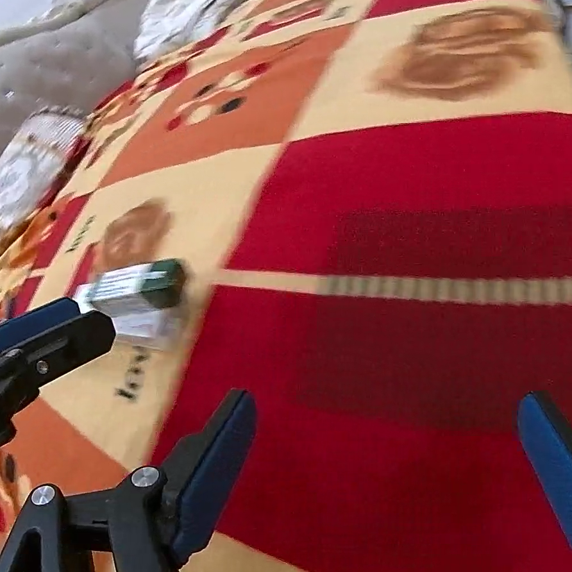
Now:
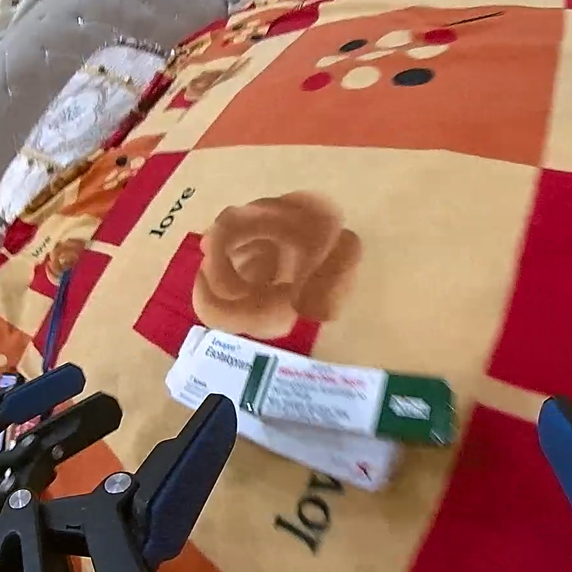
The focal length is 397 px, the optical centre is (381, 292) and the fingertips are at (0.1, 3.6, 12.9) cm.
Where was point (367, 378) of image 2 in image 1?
[140, 268]
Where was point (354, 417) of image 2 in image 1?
[129, 288]
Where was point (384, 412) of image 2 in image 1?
[143, 281]
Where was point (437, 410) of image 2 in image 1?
[168, 274]
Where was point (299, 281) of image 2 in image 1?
[141, 250]
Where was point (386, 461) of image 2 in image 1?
[159, 321]
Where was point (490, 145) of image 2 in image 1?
[259, 137]
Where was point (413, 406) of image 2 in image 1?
[157, 273]
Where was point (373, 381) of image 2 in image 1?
[141, 268]
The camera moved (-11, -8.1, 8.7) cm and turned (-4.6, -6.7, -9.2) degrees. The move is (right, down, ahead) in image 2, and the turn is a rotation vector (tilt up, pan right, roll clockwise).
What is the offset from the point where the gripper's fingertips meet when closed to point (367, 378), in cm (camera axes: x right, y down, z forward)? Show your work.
In image 1: (140, 268)
Lens distortion: too large to triangulate
Depth: about 13.1 cm
Right of the camera = (x - centre x) * depth / focal length = (367 - 381) * 13.1 / 397 = -0.5 cm
Down from the camera = (y - centre y) * depth / focal length = (378 - 292) * 13.1 / 397 = 2.8 cm
Offset = (right, down, depth) - fingertips = (-0.5, 2.8, 13.1) - (0.1, 3.6, 12.9) = (-0.6, -0.8, 0.2) cm
Would the fingertips close on that exact spot? yes
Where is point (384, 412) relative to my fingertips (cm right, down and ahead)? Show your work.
In image 1: (143, 281)
Lens distortion: significant, but it mostly cancels in the depth
With the camera's turn undone = (143, 281) rotated by (4.6, 6.7, 9.2) degrees = (207, 218)
Shift in y = 218 - 412 = -194 px
Pixels from centre = 218 - 292 = -74 px
Depth = (focal length * move down - pixels from centre * move ahead) / shift = (397 * (-8.1) - (-74) * 8.7) / (-194) = (-3215.7 - (-643.8)) / (-194) = -2571.9 / (-194) = 13.3 cm
Right of the camera = (x - centre x) * depth / focal length = (384 - 381) * 13.3 / 397 = 0.1 cm
Down from the camera = (y - centre y) * depth / focal length = (412 - 292) * 13.3 / 397 = 4.0 cm
Offset = (right, down, depth) - fingertips = (0.1, 4.0, 13.3) - (0.1, 3.6, 12.9) = (0.0, 0.4, 0.4) cm
Would the fingertips close on that exact spot? yes
